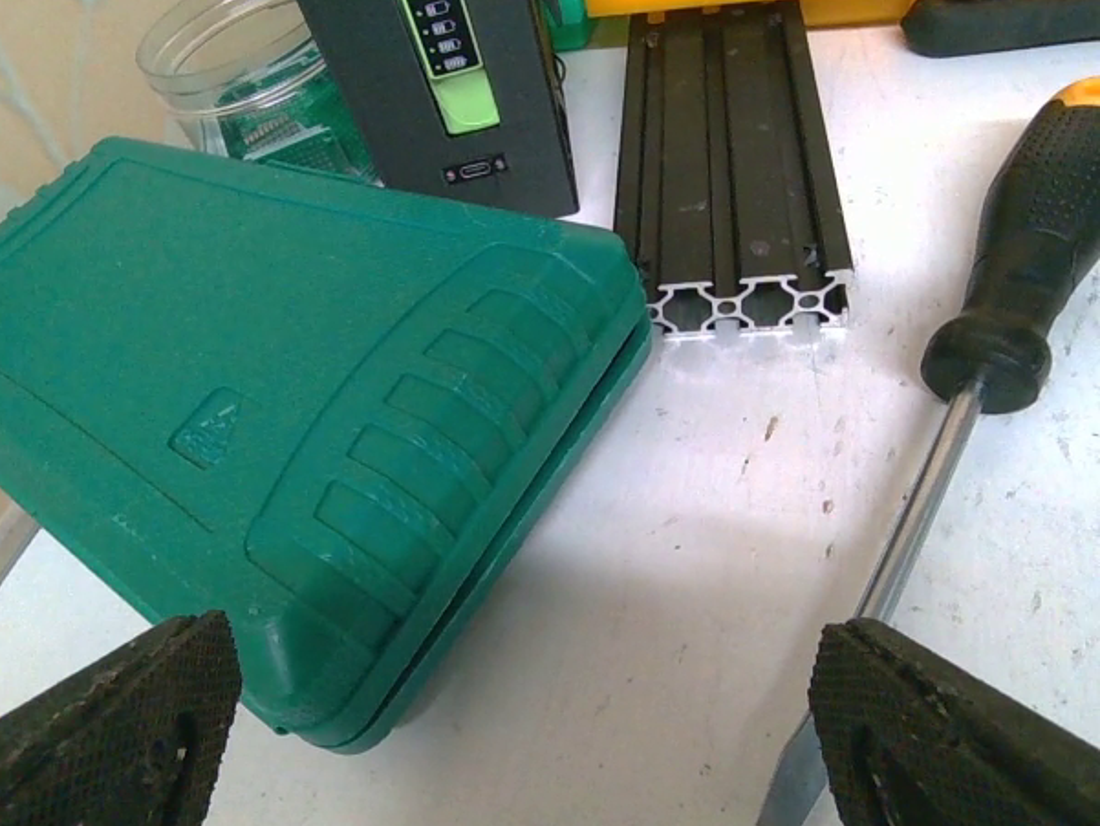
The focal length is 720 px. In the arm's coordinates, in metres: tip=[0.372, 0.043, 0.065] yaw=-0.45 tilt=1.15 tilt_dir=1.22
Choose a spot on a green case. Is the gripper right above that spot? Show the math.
Green case: pixel (258, 455)
Going straight down, the gripper lands at: (599, 761)
Gap right in the image ≈ -0.058 m
Gap up in the image ≈ 0.049 m
Image right, in the arm's axes = (cos(yaw), sin(yaw)) = (cos(-0.45), sin(-0.45)) = (0.900, -0.435)
Image up, in the arm's axes = (-sin(yaw), cos(yaw)) = (0.435, 0.900)
Move = gap right * image right + gap up * image up = -0.058 * (0.900, -0.435) + 0.049 * (0.435, 0.900) = (-0.031, 0.069) m
Target = tip + move = (0.372, 0.043) + (-0.031, 0.069) = (0.341, 0.112) m
Length of the move = sqrt((-0.031)^2 + 0.069^2) = 0.076 m
Lined up (within 0.02 m)? 0.076 >= 0.02, so no
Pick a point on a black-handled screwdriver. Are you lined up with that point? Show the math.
Black-handled screwdriver: pixel (1009, 310)
Going straight down, the gripper lands at: (599, 761)
Gap right in the image ≈ 0.097 m
Gap up in the image ≈ 0.076 m
Image right, in the arm's axes = (cos(yaw), sin(yaw)) = (cos(-0.45), sin(-0.45)) = (0.900, -0.435)
Image up, in the arm's axes = (-sin(yaw), cos(yaw)) = (0.435, 0.900)
Move = gap right * image right + gap up * image up = 0.097 * (0.900, -0.435) + 0.076 * (0.435, 0.900) = (0.120, 0.026) m
Target = tip + move = (0.372, 0.043) + (0.120, 0.026) = (0.492, 0.069) m
Length of the move = sqrt(0.120^2 + 0.026^2) = 0.123 m
Lined up (within 0.02 m)? 0.123 >= 0.02, so no
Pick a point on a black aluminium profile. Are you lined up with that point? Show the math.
Black aluminium profile: pixel (729, 163)
Going straight down, the gripper lands at: (599, 761)
Gap right in the image ≈ 0.051 m
Gap up in the image ≈ 0.149 m
Image right, in the arm's axes = (cos(yaw), sin(yaw)) = (cos(-0.45), sin(-0.45)) = (0.900, -0.435)
Image up, in the arm's axes = (-sin(yaw), cos(yaw)) = (0.435, 0.900)
Move = gap right * image right + gap up * image up = 0.051 * (0.900, -0.435) + 0.149 * (0.435, 0.900) = (0.111, 0.112) m
Target = tip + move = (0.372, 0.043) + (0.111, 0.112) = (0.483, 0.155) m
Length of the move = sqrt(0.111^2 + 0.112^2) = 0.158 m
Lined up (within 0.02 m)? 0.158 >= 0.02, so no
